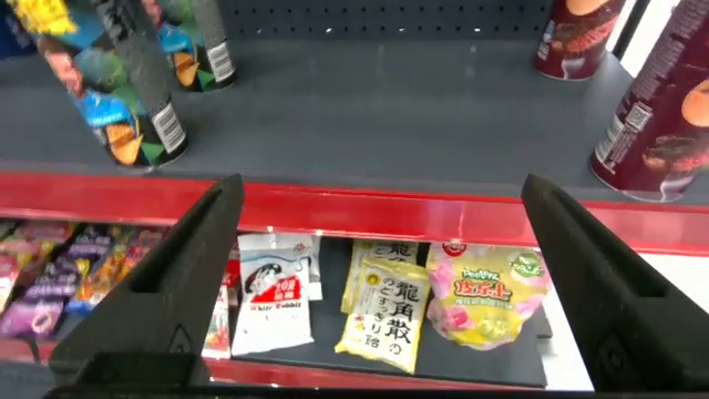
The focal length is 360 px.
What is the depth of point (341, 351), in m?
0.611
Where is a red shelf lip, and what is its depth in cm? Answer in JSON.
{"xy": [378, 214], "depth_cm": 28.5}
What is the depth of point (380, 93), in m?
0.387
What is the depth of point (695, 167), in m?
0.235
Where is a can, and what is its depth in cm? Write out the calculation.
Location: (572, 51)
Endpoints: (547, 24), (605, 45)
Span in pixels = √((605 - 547)² + (45 - 24)²) = 62 px
True span ≈ 6.2 cm
Depth = focal length · true span / span in pixels = 360 · 6.2 / 62 = 36.0 cm
